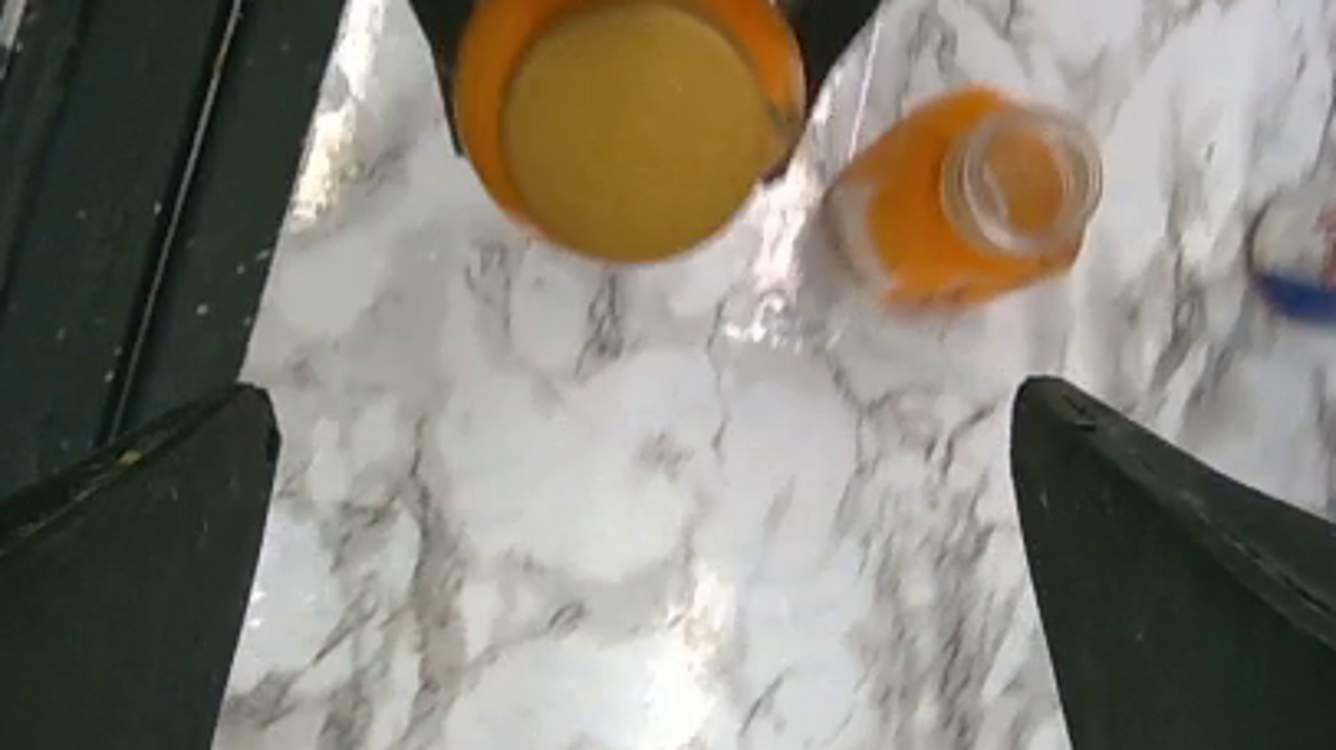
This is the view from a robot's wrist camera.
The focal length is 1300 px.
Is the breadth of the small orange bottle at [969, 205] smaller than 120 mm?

yes

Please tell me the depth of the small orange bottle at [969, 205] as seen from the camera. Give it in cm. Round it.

about 34 cm

